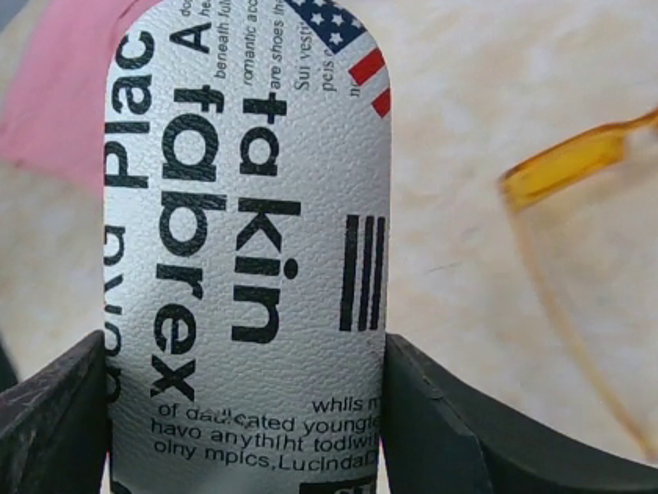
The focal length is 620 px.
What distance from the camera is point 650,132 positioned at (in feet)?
1.15

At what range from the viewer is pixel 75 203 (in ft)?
1.60

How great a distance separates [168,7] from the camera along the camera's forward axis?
0.393 feet

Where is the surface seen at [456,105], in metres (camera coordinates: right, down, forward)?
(0.079, -0.088, 0.396)

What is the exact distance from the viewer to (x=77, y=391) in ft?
0.35

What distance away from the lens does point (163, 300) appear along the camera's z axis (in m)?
0.12

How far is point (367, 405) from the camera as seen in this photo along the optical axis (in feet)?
0.42

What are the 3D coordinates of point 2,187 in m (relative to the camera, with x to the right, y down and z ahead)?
(-0.295, -0.054, 0.529)

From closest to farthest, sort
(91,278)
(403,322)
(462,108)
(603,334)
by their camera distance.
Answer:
(603,334), (403,322), (462,108), (91,278)

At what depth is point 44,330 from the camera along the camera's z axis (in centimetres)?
46.1

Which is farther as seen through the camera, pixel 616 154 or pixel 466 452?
pixel 616 154

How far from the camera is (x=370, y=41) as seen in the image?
0.13 metres

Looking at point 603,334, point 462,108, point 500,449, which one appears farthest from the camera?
point 462,108

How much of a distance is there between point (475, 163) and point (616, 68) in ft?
0.31

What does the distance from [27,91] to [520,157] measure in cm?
42.1

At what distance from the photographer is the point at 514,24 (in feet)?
1.31

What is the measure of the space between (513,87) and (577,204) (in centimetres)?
8.6

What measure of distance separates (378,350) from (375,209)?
0.097 feet

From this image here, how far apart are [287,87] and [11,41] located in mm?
596

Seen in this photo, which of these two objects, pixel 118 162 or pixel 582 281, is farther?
pixel 582 281

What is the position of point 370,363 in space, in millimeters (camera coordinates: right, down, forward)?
(8, 24, 127)

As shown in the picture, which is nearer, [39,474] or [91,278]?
[39,474]
